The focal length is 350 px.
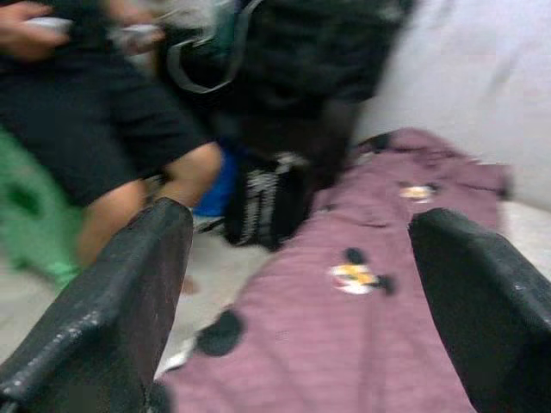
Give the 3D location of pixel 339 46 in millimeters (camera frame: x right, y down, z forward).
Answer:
(162, -398, 886)

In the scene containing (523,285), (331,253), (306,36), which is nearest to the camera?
(523,285)

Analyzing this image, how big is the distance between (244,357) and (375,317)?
23.2cm

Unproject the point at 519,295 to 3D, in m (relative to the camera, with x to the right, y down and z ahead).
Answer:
(0.042, 0.016, 0.061)

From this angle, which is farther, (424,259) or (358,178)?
(358,178)

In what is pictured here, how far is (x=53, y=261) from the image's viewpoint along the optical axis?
3.005 feet

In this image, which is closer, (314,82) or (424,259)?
(424,259)

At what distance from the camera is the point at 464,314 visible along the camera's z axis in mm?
76

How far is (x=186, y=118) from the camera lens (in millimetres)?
897

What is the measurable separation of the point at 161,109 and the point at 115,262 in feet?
2.891

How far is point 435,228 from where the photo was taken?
8.9 cm

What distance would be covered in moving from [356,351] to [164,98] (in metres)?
0.728

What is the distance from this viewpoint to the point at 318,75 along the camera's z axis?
0.913 m

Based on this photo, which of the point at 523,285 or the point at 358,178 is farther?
the point at 358,178

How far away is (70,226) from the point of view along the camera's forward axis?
87.6cm

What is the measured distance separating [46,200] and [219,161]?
434 mm

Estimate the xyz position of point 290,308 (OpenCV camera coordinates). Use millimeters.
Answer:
(24, 171, 568)

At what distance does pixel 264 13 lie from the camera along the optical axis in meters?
0.934

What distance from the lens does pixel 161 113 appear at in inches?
34.26

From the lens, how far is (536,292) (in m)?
0.061

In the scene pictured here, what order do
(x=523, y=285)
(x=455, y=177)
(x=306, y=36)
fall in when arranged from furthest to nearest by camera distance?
(x=455, y=177)
(x=306, y=36)
(x=523, y=285)

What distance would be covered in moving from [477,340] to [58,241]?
3.297 ft

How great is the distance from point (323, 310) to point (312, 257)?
0.137 meters
